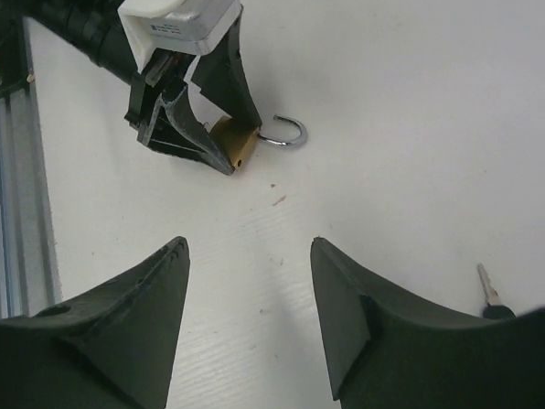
If we only count the gripper's forward direction, how far is the key from the fingertips, in inches?
approx. 0.8in
Looking at the gripper, is the key off to its left or its right?
right
